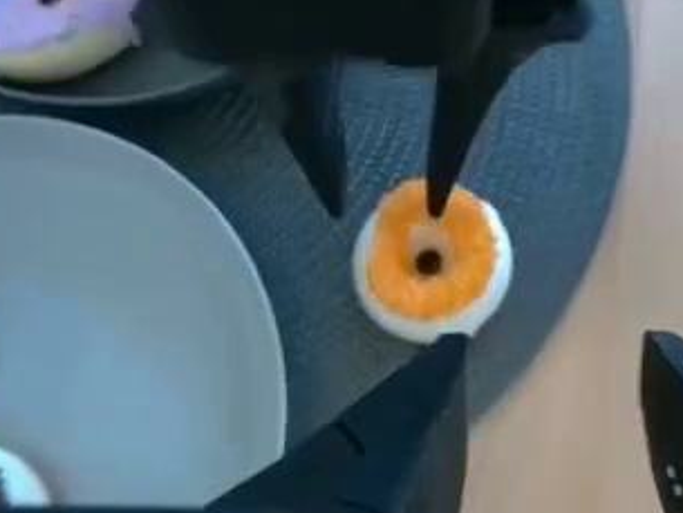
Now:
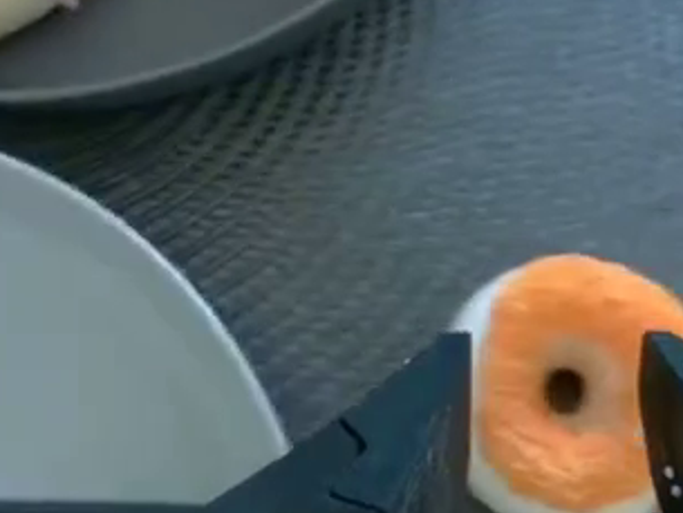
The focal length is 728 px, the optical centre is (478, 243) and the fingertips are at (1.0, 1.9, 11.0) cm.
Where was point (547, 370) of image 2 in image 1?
[417, 250]
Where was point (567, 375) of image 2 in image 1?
[431, 254]
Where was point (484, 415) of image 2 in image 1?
[370, 270]
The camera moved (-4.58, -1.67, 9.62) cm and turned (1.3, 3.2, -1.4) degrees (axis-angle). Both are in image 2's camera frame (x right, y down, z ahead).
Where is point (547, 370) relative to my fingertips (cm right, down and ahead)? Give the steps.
Same point in image 1: (417, 250)
Lens distortion: small
Corrected for the turn = (417, 250) rotated by (-1.3, -3.2, 1.4) degrees = (375, 265)
Disparity in x = 375 - 547 = -172 px
Pixels from centre = 375 - 478 = -103 px
Depth = (focal length * move right - pixels from centre * move ahead) / disparity = (728 * (-4.58) - (-103) * 9.62) / (-172) = (-3334.24 - (-990.86)) / (-172) = -2343.38 / (-172) = 13.6 cm
Right of the camera = (x - centre x) * depth / focal length = (547 - 478) * 13.6 / 728 = 1.3 cm
Down from the camera = (y - centre y) * depth / focal length = (370 - 243) * 13.6 / 728 = 2.4 cm
Offset = (right, down, depth) - fingertips = (1.3, 2.4, 13.6) - (1.0, 1.9, 11.0) = (0.3, 0.5, 2.6) cm
Between the fingers? no
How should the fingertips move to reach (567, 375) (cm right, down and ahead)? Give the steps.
Same point in image 1: (431, 254)
Lens distortion: small
Corrected for the turn = (431, 254) rotated by (-1.3, -3.2, 1.4) degrees = (389, 269)
Disparity in x = 389 - 567 = -178 px
Pixels from centre = 389 - 478 = -89 px
Depth = (focal length * move right - pixels from centre * move ahead) / disparity = (728 * (-4.58) - (-89) * 9.62) / (-178) = (-3334.24 - (-856.18)) / (-178) = -2478.06 / (-178) = 13.9 cm
Right of the camera = (x - centre x) * depth / focal length = (567 - 478) * 13.9 / 728 = 1.7 cm
Down from the camera = (y - centre y) * depth / focal length = (375 - 243) * 13.9 / 728 = 2.5 cm
Offset = (right, down, depth) - fingertips = (1.7, 2.5, 13.9) - (1.0, 1.9, 11.0) = (0.7, 0.6, 2.9) cm
Between the fingers? no
